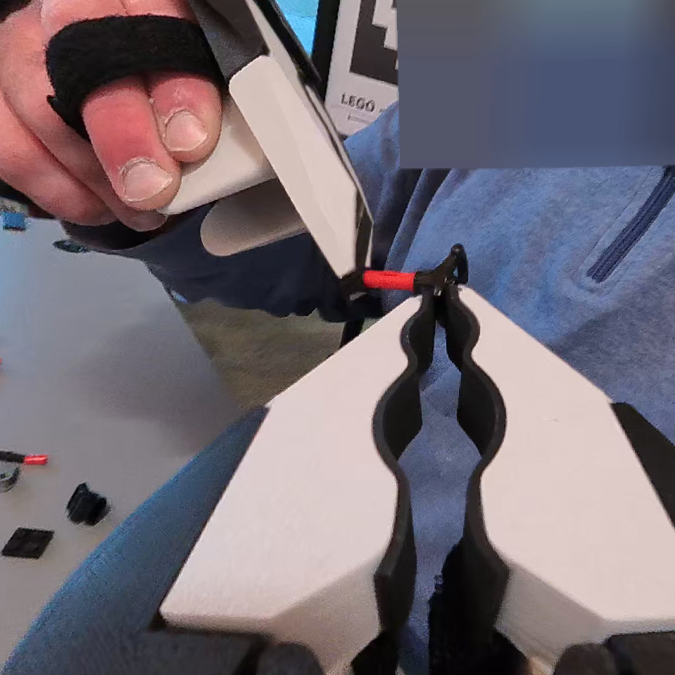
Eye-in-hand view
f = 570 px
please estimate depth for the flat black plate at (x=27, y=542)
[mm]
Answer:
Around 310 millimeters.
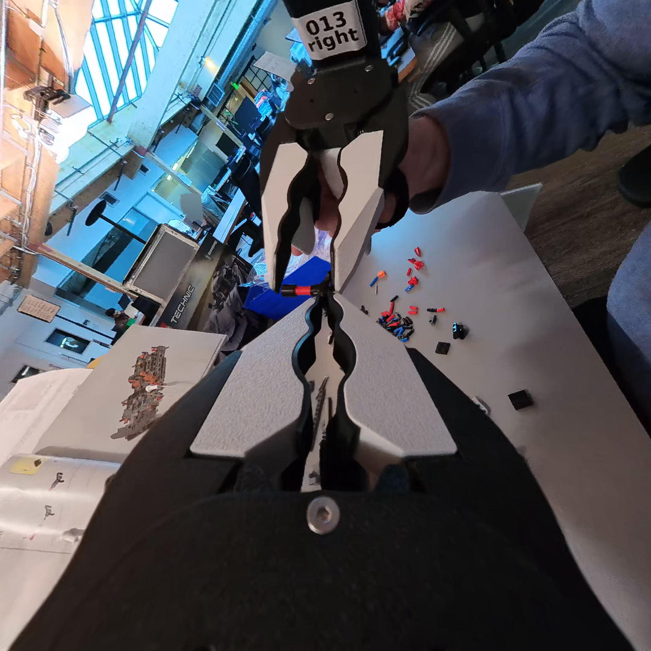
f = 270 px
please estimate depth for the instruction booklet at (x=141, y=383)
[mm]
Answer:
Around 451 millimeters.
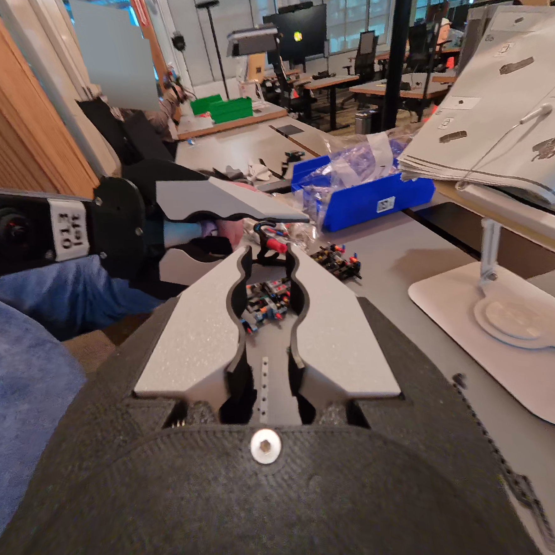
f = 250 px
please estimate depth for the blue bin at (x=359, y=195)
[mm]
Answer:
Around 530 millimeters.
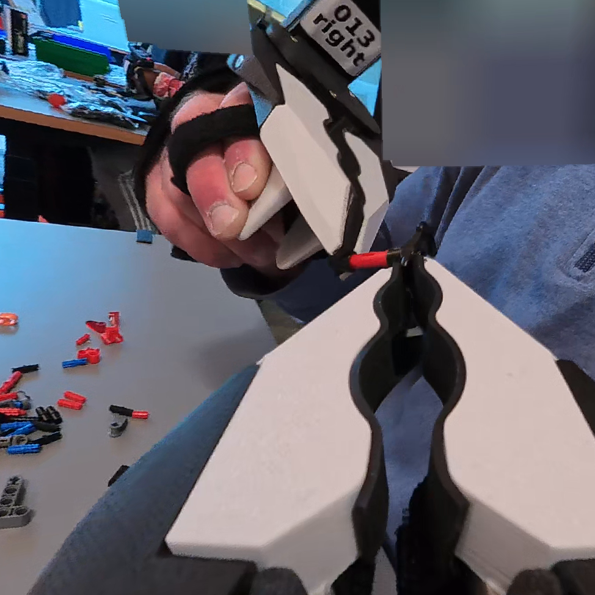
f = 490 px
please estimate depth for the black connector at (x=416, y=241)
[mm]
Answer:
Around 140 millimeters.
